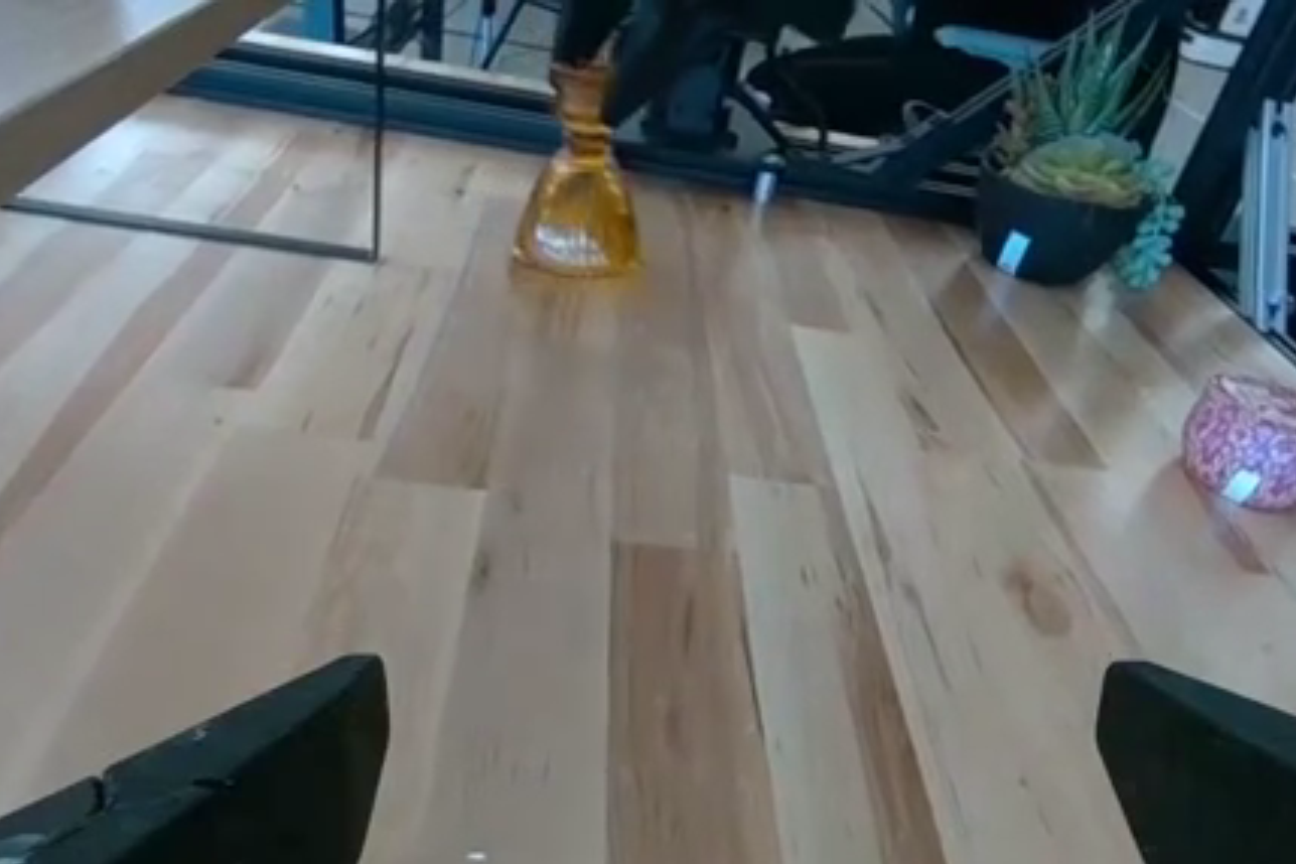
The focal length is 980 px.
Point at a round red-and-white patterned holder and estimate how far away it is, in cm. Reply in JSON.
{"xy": [1267, 436], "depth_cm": 41.1}
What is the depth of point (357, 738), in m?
0.099
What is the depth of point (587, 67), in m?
0.463
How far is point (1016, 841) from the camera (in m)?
0.263
